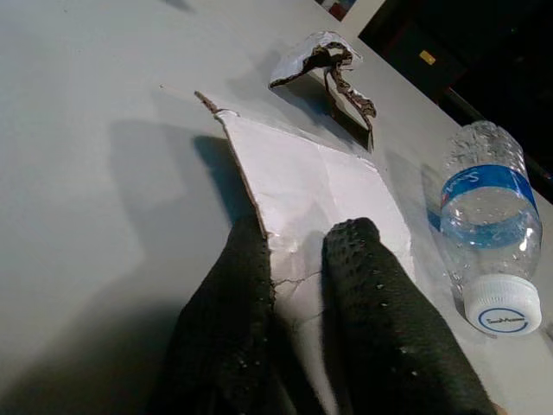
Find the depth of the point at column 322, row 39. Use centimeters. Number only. 20.3
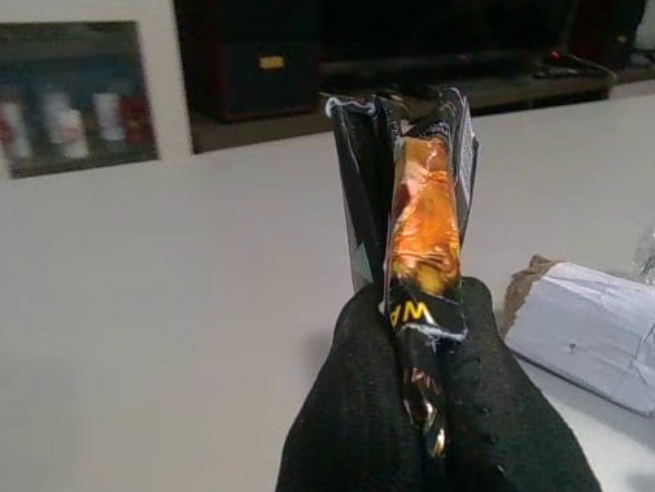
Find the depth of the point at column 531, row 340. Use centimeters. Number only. 21.9
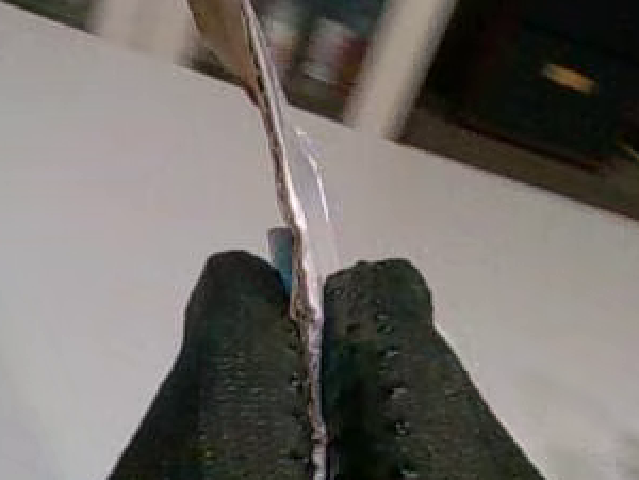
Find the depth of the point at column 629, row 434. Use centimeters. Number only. 34.2
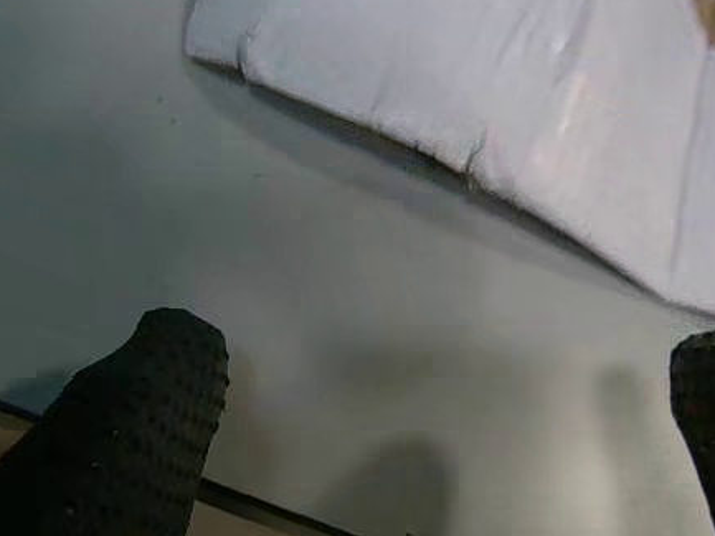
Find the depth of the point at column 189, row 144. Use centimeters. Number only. 13.6
